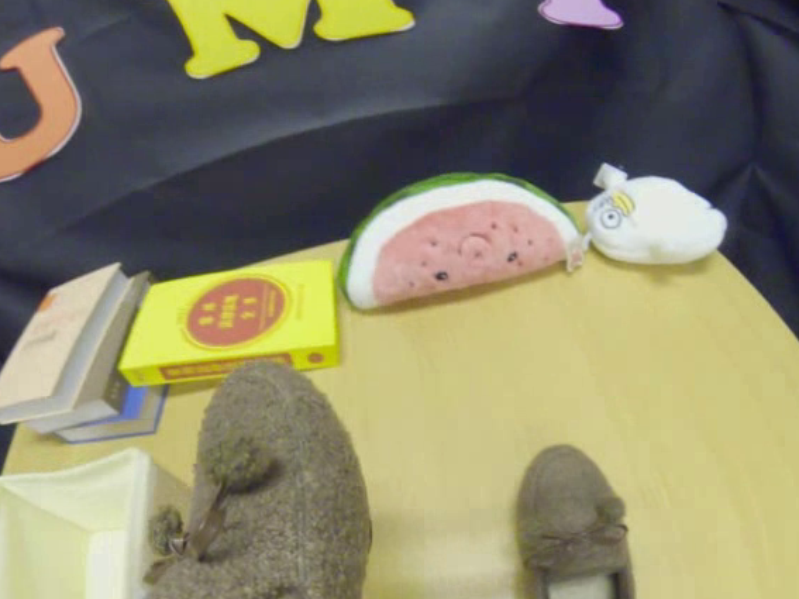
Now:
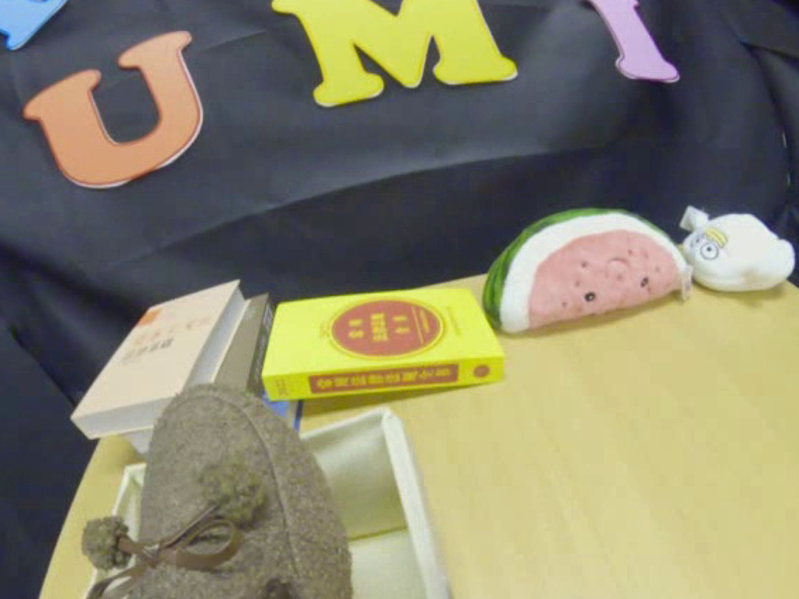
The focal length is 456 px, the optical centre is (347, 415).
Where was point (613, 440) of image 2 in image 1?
[424, 438]
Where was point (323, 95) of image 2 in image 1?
[195, 68]
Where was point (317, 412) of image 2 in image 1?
[174, 394]
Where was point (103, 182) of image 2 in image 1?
[0, 176]
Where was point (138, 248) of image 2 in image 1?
[42, 231]
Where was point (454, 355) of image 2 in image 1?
[287, 344]
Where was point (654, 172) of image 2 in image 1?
[584, 122]
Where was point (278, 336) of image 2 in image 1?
[140, 324]
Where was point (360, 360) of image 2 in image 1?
[202, 350]
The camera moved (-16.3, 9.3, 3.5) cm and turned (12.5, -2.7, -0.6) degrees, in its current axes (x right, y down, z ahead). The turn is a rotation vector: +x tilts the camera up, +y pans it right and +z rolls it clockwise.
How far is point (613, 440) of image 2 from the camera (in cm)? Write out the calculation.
Match in image 1: (424, 438)
Lens distortion: too large to triangulate
Depth by eye ≈ 38.6 cm
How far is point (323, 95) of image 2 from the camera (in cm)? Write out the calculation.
Match in image 1: (195, 68)
Lens distortion: too large to triangulate
Depth by eye ≈ 55.6 cm
